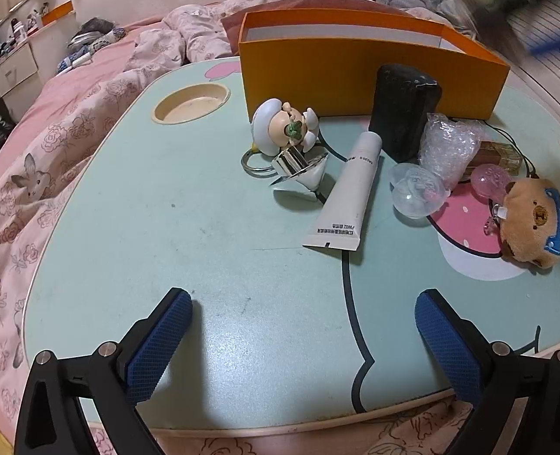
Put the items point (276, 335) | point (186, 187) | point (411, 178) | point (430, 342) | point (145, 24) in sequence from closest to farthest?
point (430, 342)
point (276, 335)
point (411, 178)
point (186, 187)
point (145, 24)

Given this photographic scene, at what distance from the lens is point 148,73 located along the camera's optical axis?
1.302ft

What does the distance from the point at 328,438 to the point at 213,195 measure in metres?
0.139

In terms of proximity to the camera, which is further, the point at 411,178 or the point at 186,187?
the point at 186,187

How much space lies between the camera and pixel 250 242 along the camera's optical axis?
0.443 feet

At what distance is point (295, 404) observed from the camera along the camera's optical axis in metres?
0.091

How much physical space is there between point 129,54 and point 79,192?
0.936 meters

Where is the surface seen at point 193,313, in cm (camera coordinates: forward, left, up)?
(11.5, 4.0, -4.0)

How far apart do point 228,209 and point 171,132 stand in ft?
0.339

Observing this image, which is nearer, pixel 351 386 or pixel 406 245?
pixel 351 386

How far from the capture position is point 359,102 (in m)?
0.189

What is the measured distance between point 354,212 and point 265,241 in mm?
47

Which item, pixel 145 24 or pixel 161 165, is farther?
pixel 145 24

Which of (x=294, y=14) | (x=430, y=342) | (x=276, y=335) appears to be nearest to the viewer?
(x=430, y=342)

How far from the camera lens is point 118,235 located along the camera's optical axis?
0.142 meters

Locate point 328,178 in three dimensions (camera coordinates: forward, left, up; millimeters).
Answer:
(157, -29, 29)

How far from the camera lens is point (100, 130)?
310 millimetres

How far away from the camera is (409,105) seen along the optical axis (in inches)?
5.10

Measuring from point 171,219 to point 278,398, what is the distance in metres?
0.109

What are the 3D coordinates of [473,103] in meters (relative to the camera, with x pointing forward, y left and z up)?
(0.176, -0.174, 0.112)

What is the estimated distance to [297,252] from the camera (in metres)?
0.130

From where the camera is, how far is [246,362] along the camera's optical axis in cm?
10.2

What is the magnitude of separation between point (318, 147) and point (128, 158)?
0.479 feet
